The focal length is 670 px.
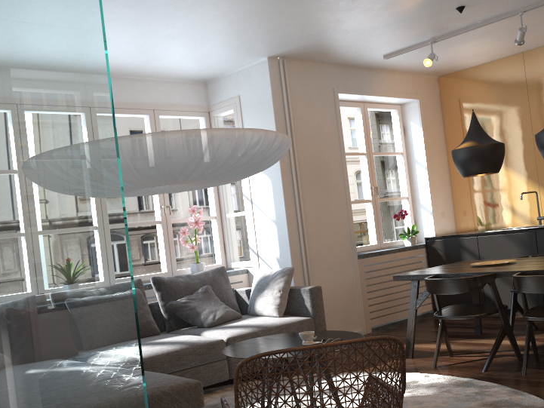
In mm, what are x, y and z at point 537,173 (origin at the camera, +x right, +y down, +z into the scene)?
(2893, -332, 7502)

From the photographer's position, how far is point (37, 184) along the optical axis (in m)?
2.19

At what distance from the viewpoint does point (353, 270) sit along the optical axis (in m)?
6.84

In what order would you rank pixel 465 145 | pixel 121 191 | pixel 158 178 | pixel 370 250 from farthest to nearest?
pixel 370 250 → pixel 465 145 → pixel 158 178 → pixel 121 191

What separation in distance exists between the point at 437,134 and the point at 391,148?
47.3m

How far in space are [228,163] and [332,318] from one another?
3623 millimetres

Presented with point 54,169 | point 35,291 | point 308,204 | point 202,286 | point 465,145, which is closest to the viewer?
point 54,169

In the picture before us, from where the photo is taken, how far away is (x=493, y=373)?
4654 millimetres

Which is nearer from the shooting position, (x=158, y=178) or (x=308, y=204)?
(x=158, y=178)

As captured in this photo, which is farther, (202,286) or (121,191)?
(202,286)

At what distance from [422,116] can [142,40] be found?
3832 millimetres

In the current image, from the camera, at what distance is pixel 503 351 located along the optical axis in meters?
5.33

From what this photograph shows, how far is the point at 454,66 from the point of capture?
25.7 feet

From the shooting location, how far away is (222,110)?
684 cm

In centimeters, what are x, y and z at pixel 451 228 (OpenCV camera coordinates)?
(215, 29, 815)

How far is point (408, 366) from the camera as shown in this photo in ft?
16.8

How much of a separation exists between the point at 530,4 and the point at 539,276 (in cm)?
261

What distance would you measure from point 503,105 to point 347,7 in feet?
10.7

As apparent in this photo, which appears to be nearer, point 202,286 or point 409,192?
point 202,286

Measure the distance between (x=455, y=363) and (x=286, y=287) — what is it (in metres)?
1.46

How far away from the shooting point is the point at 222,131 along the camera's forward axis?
121 inches

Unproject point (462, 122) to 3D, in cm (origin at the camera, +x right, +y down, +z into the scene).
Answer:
(225, -96, 809)

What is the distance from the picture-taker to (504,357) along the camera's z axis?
514 centimetres
